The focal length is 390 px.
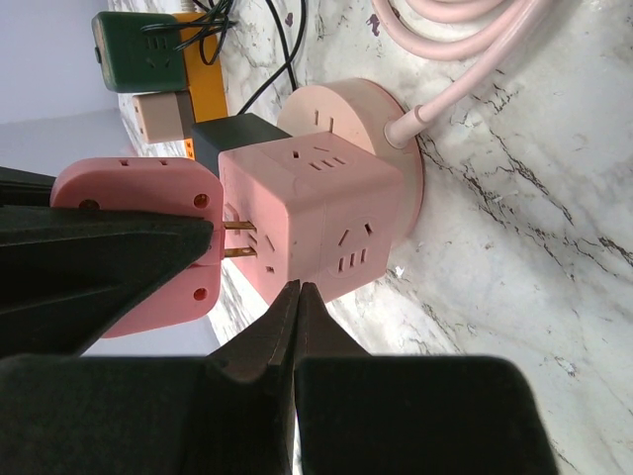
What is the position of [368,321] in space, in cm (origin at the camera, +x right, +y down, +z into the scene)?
(3.4, 5.5, 27.2)

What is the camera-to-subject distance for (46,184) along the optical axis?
13.5 centimetres

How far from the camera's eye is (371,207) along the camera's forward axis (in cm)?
15.7

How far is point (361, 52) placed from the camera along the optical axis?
20.2 cm

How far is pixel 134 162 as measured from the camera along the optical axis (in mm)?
131

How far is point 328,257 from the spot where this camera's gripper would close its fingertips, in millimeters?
18

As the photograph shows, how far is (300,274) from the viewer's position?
0.154m

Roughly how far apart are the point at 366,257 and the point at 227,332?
1.601 ft

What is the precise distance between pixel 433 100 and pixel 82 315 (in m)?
0.152

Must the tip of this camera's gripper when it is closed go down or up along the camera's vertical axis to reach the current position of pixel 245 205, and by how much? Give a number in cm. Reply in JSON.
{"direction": "up", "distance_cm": 3.4}

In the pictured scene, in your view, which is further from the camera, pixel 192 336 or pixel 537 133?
pixel 192 336

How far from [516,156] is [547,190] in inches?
0.69

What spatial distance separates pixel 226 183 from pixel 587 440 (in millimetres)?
190

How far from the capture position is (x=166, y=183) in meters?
0.133

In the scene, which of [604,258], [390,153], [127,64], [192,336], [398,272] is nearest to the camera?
[604,258]

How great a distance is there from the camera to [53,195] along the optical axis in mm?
118

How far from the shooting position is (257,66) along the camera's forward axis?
0.963 feet

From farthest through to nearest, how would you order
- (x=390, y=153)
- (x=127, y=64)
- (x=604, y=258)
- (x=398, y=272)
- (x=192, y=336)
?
1. (x=192, y=336)
2. (x=127, y=64)
3. (x=398, y=272)
4. (x=390, y=153)
5. (x=604, y=258)

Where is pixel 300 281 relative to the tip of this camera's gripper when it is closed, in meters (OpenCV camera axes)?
(-0.001, -0.003, 0.007)

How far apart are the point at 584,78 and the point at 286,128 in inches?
5.83

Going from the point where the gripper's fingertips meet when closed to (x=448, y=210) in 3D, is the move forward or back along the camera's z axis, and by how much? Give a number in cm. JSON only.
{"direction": "forward", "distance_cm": 3.7}

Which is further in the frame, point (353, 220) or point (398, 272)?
point (398, 272)

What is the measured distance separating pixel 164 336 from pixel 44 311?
1.974 feet

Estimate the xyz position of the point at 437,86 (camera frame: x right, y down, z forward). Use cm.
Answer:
(5.2, -6.9, 17.1)

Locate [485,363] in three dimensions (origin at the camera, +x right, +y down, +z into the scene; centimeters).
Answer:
(1.5, 1.1, 3.4)

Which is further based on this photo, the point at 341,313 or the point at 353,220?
the point at 341,313

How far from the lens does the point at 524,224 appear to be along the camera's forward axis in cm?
15.7
